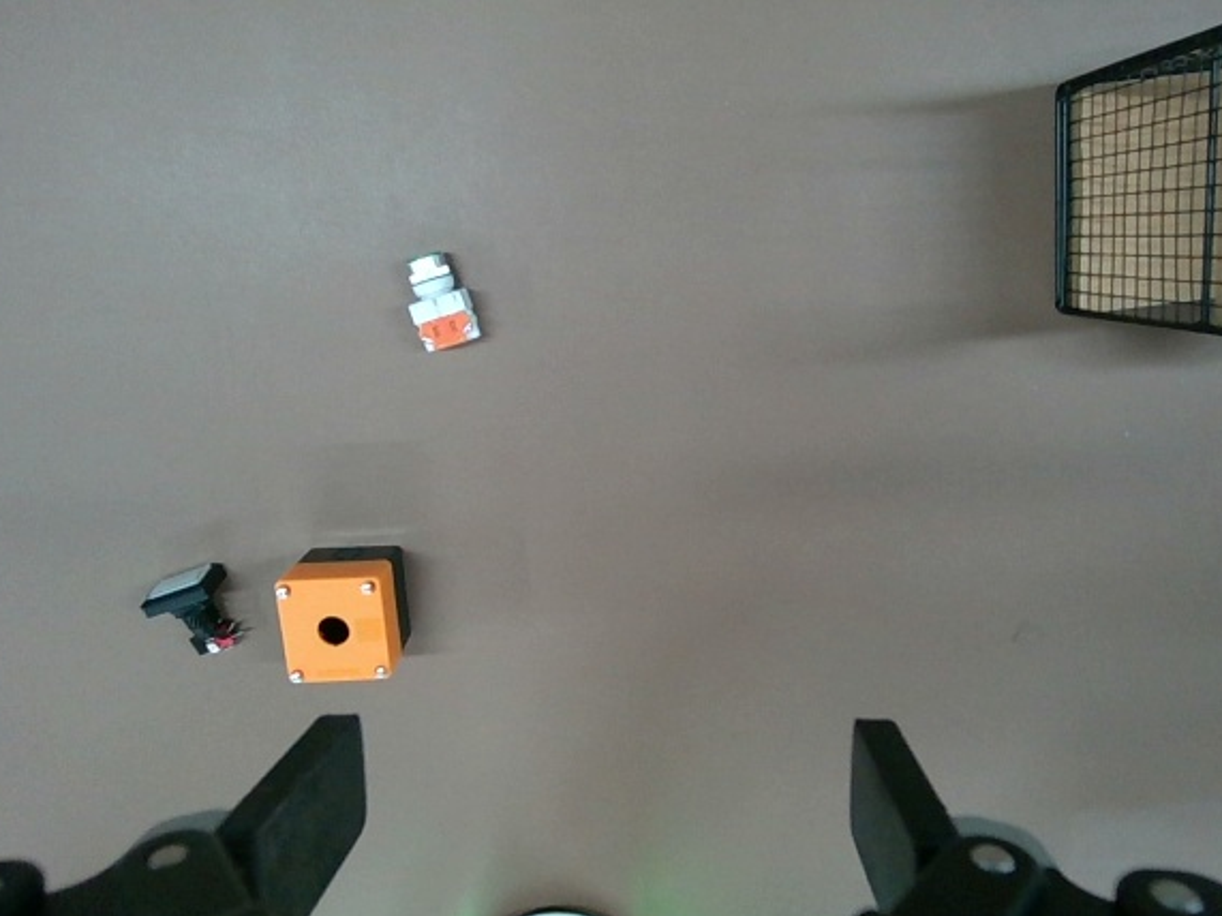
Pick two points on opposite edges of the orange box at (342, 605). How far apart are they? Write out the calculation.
Actual size ≈ 9.6 cm
Opposite edges: (340, 547), (346, 680)
Size in pixels = sqrt((346 - 340)^2 + (680 - 547)^2) = 133 px
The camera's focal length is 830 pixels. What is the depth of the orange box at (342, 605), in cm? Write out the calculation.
Depth = focal length * actual size / size in pixels = 830 * 9.6 / 133 = 59.9 cm
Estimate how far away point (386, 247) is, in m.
0.569
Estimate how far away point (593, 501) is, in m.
0.621
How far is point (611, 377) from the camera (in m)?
0.600
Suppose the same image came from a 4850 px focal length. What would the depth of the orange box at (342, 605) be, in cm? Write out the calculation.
Depth = focal length * actual size / size in pixels = 4850 * 9.6 / 133 = 350.1 cm
